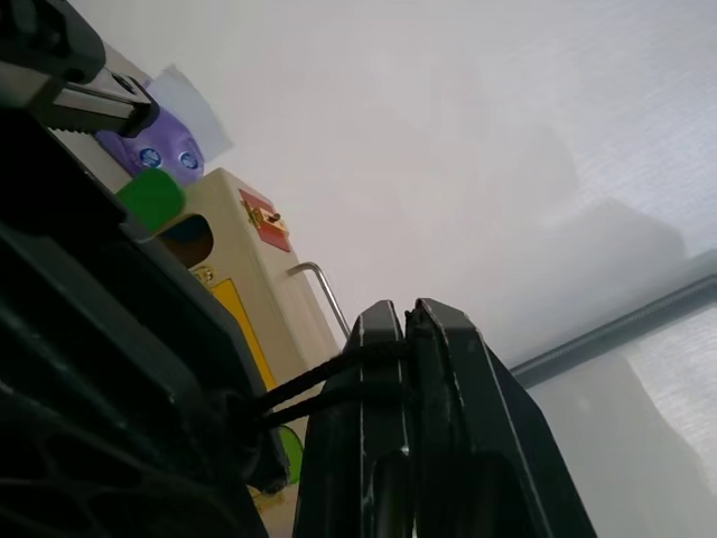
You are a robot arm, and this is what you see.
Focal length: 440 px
Operator: How far is the point at (x=184, y=213) from where the picture was taken, in millimeters?
Robot: 385 mm
Operator: Which is the far one, the point at (x=205, y=219) or the point at (x=559, y=360)?
Robot: The point at (x=559, y=360)
Operator: What is the distance between the camera and the point at (x=48, y=109), in millimeters?
Robot: 95 mm
